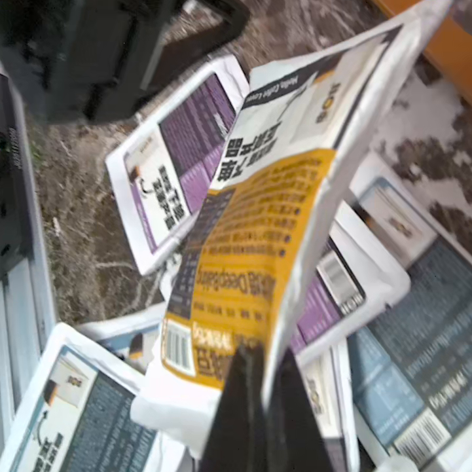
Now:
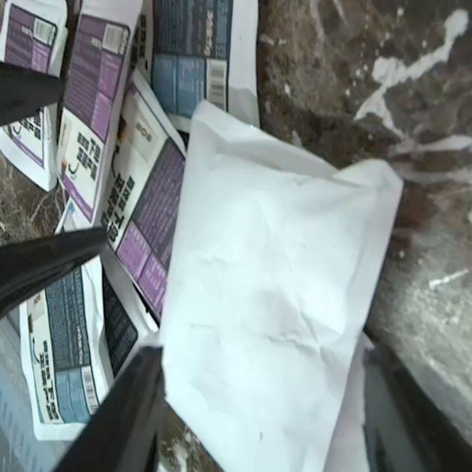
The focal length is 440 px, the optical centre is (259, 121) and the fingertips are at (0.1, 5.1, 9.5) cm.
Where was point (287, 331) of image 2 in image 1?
out of view
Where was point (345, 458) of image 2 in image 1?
out of view
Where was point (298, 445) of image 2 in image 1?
out of view
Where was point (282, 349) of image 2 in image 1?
out of view
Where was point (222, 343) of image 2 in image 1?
out of view
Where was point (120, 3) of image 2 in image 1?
[363, 253]
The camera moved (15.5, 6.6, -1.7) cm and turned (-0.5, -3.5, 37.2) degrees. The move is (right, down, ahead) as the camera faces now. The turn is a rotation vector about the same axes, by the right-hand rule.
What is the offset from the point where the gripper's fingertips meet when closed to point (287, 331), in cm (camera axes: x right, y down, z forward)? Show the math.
In image 1: out of view, so can't triangulate
Depth by eye ≈ 15.0 cm
Right of the camera ≈ 0.9 cm
Down from the camera ≈ 6.7 cm
Offset = (right, down, depth) − fingertips = (0.9, 6.7, 15.0) − (0.1, 5.1, 9.5) = (0.8, 1.6, 5.5) cm
Between the fingers? no
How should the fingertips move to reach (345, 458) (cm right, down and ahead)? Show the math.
In image 1: out of view, so can't triangulate
Depth by eye ≈ 14.8 cm
Right of the camera ≈ 2.9 cm
Down from the camera ≈ 10.6 cm
Offset = (right, down, depth) − fingertips = (2.9, 10.6, 14.8) − (0.1, 5.1, 9.5) = (2.8, 5.5, 5.3) cm
Between the fingers? no
